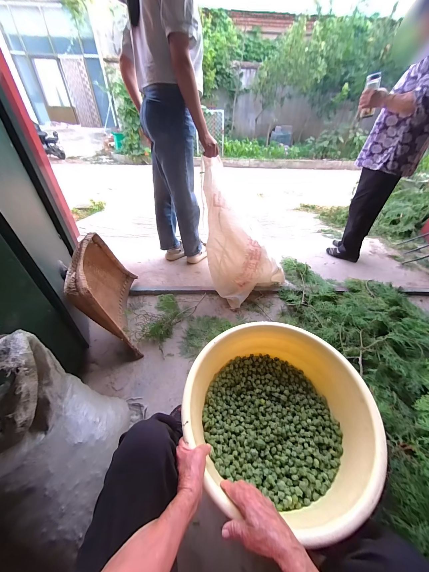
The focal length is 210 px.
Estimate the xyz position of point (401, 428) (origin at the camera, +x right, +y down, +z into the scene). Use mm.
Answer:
(589, 449, 657)

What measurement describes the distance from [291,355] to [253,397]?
18.6cm

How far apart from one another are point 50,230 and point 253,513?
1074 millimetres

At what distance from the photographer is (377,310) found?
1.105m

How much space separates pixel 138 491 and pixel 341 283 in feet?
4.547

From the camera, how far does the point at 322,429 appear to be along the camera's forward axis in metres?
0.571

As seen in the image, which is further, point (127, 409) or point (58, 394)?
point (127, 409)

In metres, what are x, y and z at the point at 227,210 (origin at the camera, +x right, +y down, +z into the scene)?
(0.067, -0.375, 1.038)

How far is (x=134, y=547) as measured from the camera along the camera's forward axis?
0.954ft

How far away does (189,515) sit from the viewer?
1.137 feet

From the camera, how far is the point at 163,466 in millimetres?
379

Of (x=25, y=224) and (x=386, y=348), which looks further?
(x=386, y=348)

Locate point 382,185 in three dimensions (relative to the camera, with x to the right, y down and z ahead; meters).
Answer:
(1.014, -0.603, 1.259)

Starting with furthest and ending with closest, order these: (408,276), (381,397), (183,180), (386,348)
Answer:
1. (408,276)
2. (183,180)
3. (386,348)
4. (381,397)

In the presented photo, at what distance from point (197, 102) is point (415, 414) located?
1.430m

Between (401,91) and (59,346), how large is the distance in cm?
195.8

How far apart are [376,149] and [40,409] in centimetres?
190.7

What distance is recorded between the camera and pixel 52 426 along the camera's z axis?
2.002 ft

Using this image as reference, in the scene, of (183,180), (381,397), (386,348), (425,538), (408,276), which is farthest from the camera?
(408,276)

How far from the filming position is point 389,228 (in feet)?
6.302

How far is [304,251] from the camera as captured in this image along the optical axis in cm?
167.0

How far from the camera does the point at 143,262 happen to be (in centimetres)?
144.4

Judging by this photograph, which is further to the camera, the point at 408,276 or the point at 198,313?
the point at 408,276
